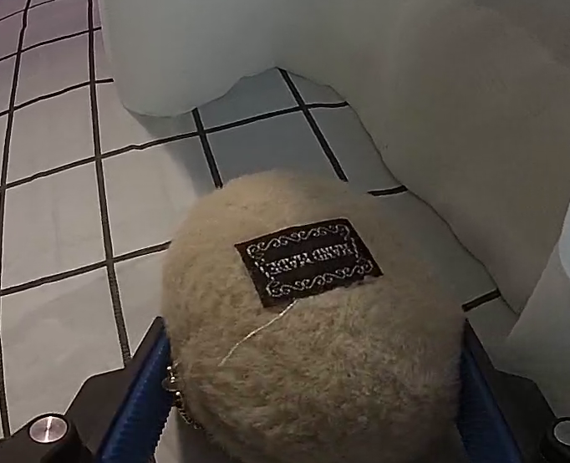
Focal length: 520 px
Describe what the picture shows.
A fuzzy beige round item with a dark label sits between gripper jaws above a white surface with a black grid, with pale, smooth objects nearby.
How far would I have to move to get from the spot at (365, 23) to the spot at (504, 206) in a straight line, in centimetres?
8.3 cm.
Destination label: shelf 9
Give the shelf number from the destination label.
Shelf 9
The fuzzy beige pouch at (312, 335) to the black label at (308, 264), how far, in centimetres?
1.6 cm.
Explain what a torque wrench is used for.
It tightens a nut or bolt to a specific torque.
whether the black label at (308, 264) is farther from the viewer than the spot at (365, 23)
No.
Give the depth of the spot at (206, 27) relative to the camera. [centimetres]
16.3 cm.
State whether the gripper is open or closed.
The gripper is open, with its jaws apart on either side of the fuzzy item.
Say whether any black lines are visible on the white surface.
Yes, there are.
